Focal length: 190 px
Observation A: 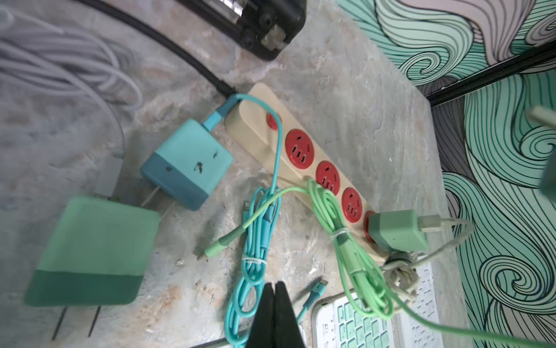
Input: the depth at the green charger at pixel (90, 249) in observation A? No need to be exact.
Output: About 0.10 m.
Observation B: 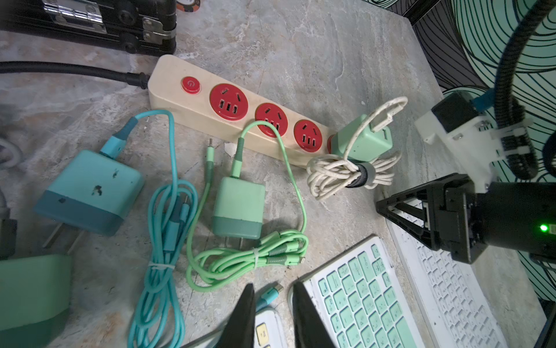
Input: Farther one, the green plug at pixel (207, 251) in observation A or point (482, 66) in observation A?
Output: Point (482, 66) in observation A.
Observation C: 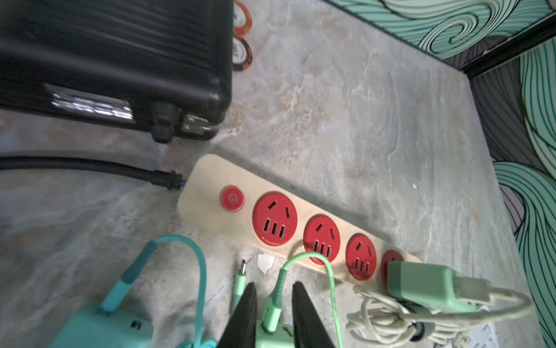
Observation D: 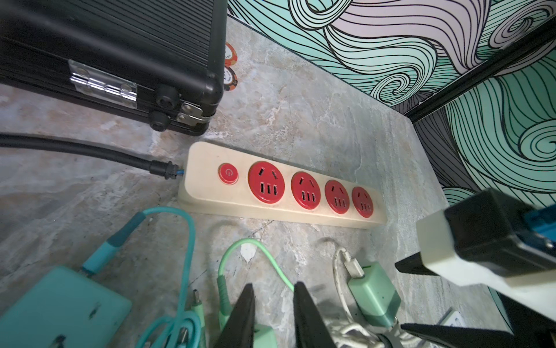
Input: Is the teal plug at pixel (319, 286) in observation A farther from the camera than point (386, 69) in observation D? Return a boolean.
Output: False
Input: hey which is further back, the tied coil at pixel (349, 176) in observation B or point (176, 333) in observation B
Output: The tied coil at pixel (349, 176) in observation B.
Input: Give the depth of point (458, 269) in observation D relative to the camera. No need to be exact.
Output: About 0.11 m.
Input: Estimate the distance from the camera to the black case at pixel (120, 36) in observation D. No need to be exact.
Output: About 0.12 m.
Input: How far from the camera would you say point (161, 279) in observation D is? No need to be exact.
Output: About 0.13 m.
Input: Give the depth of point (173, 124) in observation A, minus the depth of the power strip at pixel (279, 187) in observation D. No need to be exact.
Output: -0.03 m.
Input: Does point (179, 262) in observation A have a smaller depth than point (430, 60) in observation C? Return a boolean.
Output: True
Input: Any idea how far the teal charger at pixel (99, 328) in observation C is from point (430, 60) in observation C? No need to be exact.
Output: About 0.59 m.
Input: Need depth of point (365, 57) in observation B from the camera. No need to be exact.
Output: About 0.38 m.
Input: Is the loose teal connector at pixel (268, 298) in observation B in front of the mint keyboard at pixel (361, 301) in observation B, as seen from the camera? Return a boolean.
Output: True
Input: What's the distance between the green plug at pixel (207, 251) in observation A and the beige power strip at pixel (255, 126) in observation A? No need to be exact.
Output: About 0.10 m.
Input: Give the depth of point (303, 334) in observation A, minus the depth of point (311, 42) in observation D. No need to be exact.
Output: -0.21 m.
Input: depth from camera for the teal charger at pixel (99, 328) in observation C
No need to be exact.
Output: About 0.10 m.
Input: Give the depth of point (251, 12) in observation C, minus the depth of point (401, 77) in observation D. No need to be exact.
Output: -0.30 m.
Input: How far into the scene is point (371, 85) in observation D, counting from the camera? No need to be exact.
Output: About 0.52 m.
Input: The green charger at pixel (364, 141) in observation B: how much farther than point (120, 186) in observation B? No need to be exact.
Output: About 0.05 m.
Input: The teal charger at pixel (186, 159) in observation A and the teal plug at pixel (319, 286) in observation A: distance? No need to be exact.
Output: About 0.17 m.
